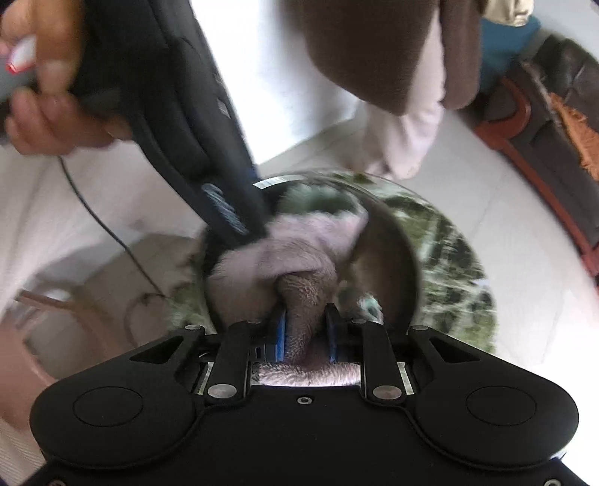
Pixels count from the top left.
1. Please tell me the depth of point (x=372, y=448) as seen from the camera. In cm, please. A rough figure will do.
Somewhere near 4 centimetres.
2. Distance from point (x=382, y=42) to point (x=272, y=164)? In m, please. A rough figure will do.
Around 0.55 metres, point to point.
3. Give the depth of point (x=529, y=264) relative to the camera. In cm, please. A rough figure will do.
Maybe 87 centimetres.
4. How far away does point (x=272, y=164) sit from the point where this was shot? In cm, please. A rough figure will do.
Point (x=272, y=164) sits about 83 centimetres away.
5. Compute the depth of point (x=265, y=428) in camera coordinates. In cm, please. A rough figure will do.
Maybe 5 centimetres.
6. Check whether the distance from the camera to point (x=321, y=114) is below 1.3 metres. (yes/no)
Yes.
